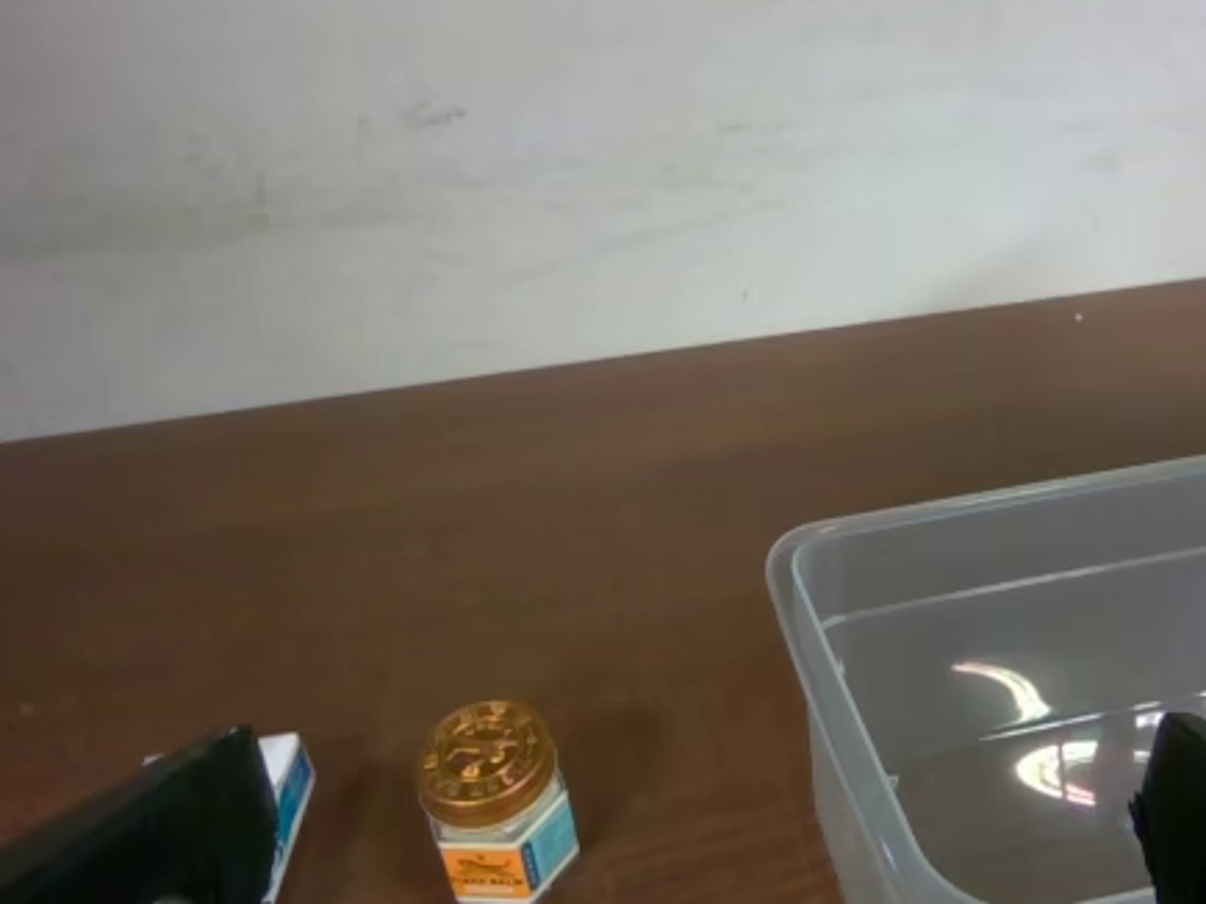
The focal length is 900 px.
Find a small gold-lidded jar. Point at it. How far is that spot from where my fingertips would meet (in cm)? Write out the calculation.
Where the fingertips would meet: at (706, 767), depth ≈ 9.5 cm
Small gold-lidded jar: at (494, 794), depth ≈ 24.6 cm
Forward = object depth - fingertip depth = 24.6 - 9.5 = 15.1 cm
Right of the fingertips ≈ -6.0 cm
Down from the fingertips ≈ 6.1 cm
Distance = sqrt(forward^2 + right^2 + down^2) = sqrt(15.1^2 + (-6.0)^2 + 6.1^2) = 17.4 cm
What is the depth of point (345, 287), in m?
0.572
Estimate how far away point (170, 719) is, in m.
0.348
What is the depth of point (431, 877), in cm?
27.9
